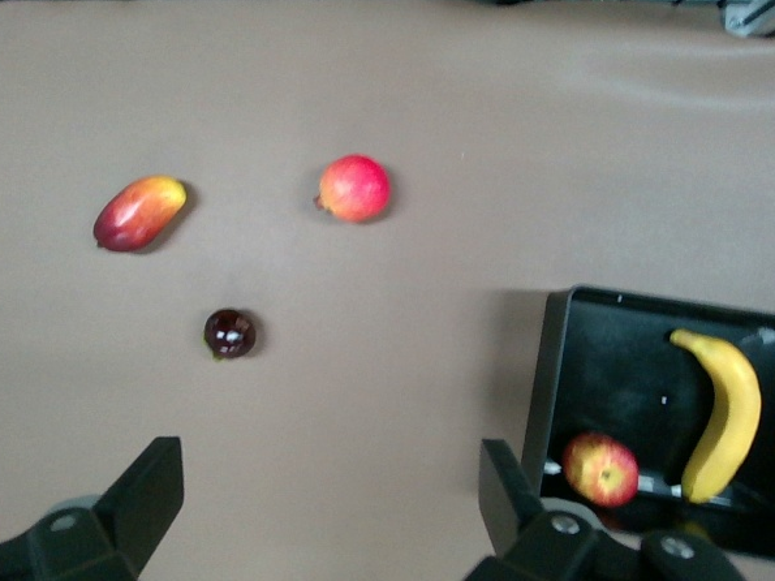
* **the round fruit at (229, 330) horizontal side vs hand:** Left.
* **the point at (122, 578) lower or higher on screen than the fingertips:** Lower.
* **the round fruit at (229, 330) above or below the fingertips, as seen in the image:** Above.
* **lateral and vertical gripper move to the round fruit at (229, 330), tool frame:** Left by 143 mm and down by 39 mm.
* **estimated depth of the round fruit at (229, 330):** 581 mm.
